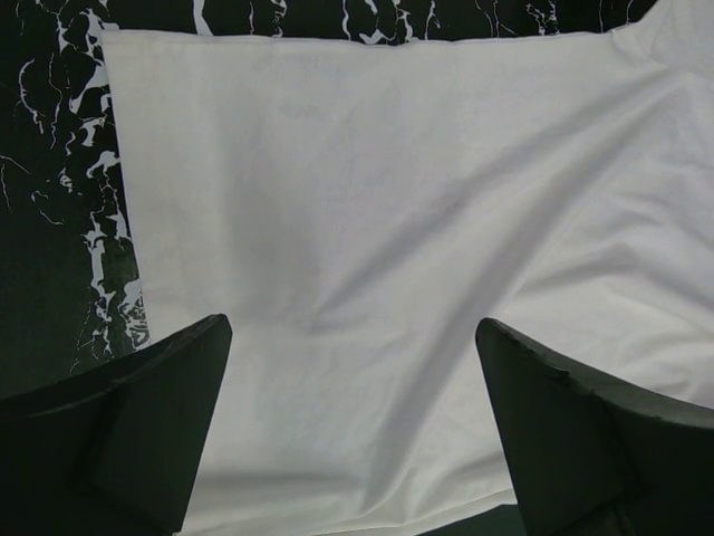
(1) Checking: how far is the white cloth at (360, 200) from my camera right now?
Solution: 294 millimetres.
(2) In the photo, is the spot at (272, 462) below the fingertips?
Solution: Yes.
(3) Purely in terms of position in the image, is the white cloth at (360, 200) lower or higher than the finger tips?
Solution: Higher.
